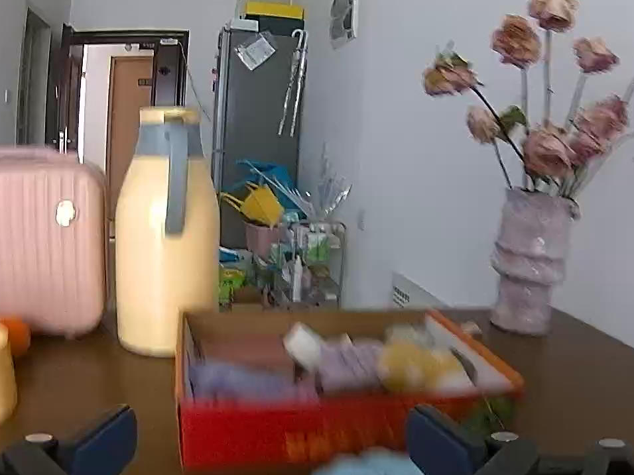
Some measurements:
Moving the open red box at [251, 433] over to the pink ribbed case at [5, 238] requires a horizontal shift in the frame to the left.
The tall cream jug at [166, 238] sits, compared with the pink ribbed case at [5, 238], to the right in the photo.
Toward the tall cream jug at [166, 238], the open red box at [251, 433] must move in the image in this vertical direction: up.
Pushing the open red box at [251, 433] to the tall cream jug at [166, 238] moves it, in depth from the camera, farther
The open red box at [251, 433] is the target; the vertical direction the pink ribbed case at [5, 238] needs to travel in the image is down.
